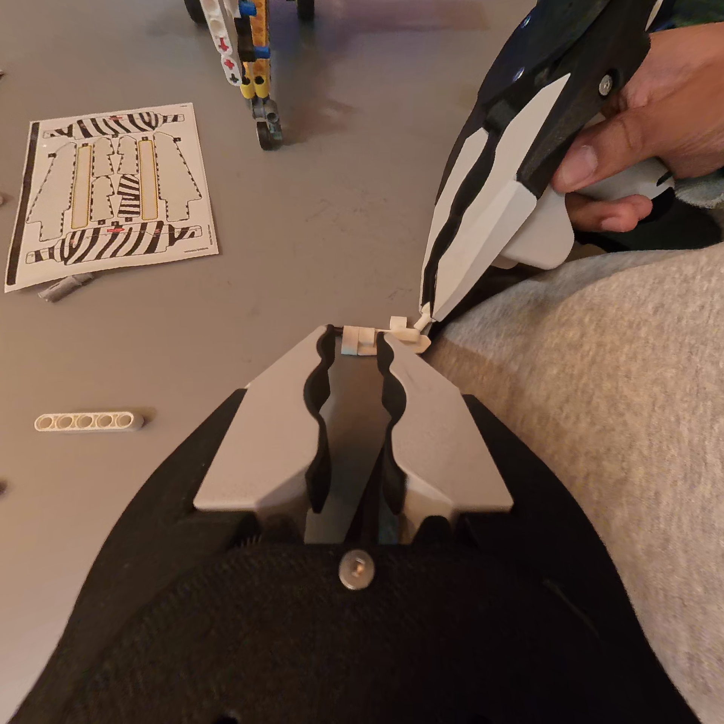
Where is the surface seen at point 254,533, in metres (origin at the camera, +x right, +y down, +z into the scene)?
(-0.022, 0.035, 0.062)

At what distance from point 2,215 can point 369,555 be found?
27.0 cm

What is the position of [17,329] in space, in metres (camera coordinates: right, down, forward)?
(-0.171, -0.016, 0.151)

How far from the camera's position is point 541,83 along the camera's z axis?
5.07 inches

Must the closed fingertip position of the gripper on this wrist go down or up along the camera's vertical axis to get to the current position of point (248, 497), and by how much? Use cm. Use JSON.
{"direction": "down", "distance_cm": 4.3}

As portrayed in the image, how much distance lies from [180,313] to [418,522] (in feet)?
0.50

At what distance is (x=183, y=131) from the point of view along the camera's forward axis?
0.688ft

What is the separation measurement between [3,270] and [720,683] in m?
0.31

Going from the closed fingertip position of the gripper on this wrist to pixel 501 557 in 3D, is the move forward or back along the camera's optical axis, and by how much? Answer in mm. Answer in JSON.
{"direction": "back", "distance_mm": 97}

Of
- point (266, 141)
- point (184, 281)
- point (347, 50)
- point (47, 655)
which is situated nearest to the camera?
point (47, 655)

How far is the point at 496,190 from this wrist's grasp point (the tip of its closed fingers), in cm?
8.4

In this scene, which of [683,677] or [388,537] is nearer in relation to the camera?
[683,677]

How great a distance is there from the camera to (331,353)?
0.12 meters

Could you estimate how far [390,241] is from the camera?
18.6 centimetres

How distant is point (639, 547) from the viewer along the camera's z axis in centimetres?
8.4

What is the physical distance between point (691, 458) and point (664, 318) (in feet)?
0.19

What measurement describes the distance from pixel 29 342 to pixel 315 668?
7.77 inches

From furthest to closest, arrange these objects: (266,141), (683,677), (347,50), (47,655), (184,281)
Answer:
(347,50) > (266,141) > (184,281) > (47,655) > (683,677)

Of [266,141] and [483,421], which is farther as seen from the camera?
[266,141]

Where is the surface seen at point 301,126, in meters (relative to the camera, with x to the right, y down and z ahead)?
(-0.044, -0.171, 0.220)

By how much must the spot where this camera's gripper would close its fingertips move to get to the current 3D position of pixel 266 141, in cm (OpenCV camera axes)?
(-6.3, -13.2, 4.9)

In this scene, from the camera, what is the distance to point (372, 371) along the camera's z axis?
154 millimetres

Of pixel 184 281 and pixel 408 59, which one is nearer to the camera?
pixel 184 281

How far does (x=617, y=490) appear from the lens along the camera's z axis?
0.09 metres

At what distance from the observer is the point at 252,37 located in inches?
7.00

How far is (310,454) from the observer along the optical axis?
0.07 meters

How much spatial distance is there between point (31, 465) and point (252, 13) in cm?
24.4
